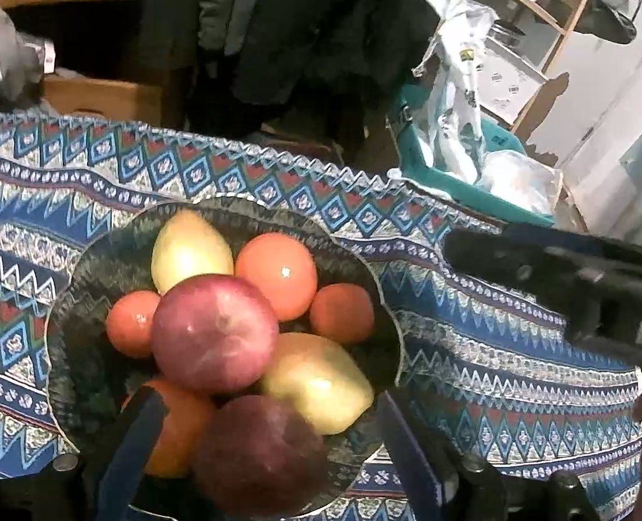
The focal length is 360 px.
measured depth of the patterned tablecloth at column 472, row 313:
36 cm
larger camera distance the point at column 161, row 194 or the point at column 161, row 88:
the point at column 161, row 88
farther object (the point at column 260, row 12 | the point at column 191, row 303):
the point at column 260, row 12
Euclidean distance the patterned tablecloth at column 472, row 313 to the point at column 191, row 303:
30 cm
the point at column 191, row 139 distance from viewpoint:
34 cm
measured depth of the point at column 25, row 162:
26 cm
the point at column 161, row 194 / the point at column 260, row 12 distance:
32 cm
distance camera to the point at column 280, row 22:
41 cm
